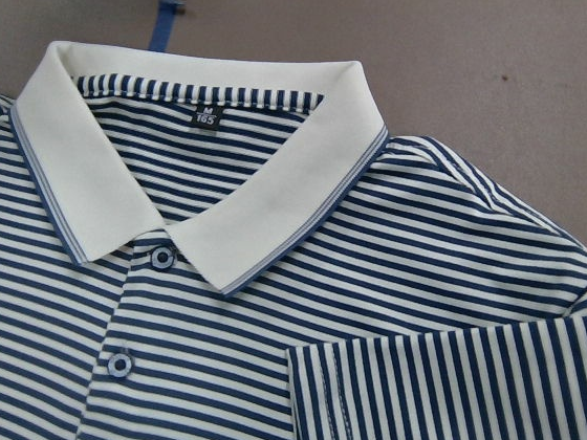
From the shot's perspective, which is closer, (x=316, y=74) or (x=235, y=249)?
(x=235, y=249)

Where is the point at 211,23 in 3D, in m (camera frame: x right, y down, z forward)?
(-0.046, -0.110, 0.270)

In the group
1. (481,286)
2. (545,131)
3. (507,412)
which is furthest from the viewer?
(545,131)

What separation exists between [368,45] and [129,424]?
0.217 meters

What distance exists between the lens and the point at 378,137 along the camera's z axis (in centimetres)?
23.1

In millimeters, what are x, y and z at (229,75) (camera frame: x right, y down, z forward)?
(-34, -76, 255)

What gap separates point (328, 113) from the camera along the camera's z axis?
238 mm

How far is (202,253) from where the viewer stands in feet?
0.742

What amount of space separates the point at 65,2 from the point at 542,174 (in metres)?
0.278

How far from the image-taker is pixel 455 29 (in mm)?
257

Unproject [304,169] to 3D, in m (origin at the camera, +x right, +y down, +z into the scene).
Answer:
(0.005, -0.025, 0.233)

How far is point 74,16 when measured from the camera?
0.279m

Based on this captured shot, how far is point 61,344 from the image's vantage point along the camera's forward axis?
0.223 m

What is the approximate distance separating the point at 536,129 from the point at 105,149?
215 mm

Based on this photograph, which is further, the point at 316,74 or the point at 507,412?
the point at 316,74

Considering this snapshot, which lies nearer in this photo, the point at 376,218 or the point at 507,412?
the point at 507,412

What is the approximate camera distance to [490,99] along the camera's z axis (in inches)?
9.62

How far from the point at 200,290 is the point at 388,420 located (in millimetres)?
100

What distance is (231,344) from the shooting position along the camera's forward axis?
0.219 metres

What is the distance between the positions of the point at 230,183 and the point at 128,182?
49 millimetres

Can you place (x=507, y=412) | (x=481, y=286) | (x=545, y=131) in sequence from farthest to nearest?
1. (x=545, y=131)
2. (x=481, y=286)
3. (x=507, y=412)

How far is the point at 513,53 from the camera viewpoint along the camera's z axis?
25.0cm

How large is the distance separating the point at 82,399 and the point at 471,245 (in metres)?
0.186
